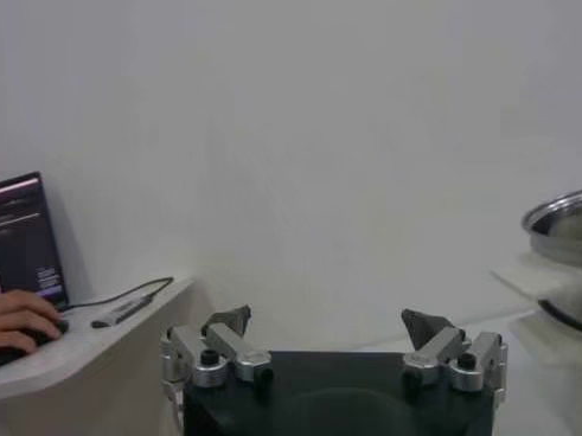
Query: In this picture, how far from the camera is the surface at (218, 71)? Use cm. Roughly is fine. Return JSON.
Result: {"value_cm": 68}
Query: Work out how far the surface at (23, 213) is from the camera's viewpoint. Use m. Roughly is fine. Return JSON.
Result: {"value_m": 0.75}
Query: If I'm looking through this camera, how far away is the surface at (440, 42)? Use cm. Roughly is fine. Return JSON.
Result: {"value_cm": 61}
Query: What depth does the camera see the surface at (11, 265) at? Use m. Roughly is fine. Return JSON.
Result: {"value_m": 0.75}
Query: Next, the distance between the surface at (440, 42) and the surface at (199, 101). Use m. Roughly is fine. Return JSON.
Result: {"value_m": 0.41}
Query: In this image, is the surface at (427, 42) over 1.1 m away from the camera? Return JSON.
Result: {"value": false}
